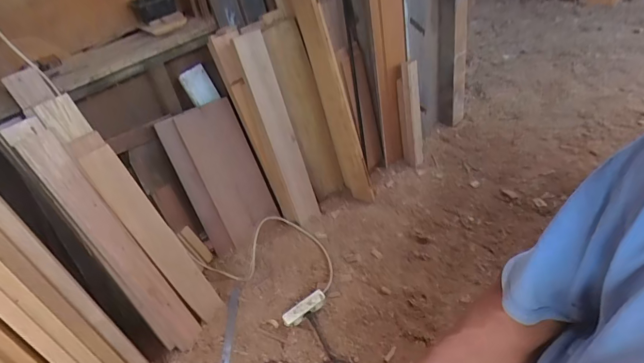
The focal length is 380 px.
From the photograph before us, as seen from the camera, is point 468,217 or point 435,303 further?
point 468,217

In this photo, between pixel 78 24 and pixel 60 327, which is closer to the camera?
pixel 60 327

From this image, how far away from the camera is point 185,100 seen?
142.0 cm

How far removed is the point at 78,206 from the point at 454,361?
1.009m

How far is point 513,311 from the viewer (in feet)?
1.288

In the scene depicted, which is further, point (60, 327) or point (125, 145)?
point (125, 145)

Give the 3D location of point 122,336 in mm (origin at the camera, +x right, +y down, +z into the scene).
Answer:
(-566, 439, 1083)

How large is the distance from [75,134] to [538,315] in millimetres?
1097

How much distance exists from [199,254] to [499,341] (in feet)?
4.153

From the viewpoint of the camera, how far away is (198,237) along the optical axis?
59.36 inches

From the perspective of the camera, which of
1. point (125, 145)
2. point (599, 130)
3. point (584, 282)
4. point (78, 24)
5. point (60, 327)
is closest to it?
point (584, 282)

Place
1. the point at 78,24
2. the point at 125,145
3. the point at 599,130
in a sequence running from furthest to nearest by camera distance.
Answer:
the point at 599,130, the point at 125,145, the point at 78,24

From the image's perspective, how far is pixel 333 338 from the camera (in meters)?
1.265

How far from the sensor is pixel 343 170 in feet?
5.507

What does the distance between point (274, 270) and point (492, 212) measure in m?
0.980

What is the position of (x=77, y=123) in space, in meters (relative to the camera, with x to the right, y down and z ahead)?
(-0.647, -0.153, 1.009)

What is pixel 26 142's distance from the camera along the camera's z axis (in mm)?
938

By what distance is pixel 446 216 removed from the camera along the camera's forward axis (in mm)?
1629

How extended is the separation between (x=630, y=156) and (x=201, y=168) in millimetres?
1357

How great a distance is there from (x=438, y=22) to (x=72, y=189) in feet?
7.797

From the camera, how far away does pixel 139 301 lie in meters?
1.168

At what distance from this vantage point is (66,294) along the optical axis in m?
0.945

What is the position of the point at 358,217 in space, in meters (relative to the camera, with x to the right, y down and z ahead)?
(0.156, 0.154, 1.625)
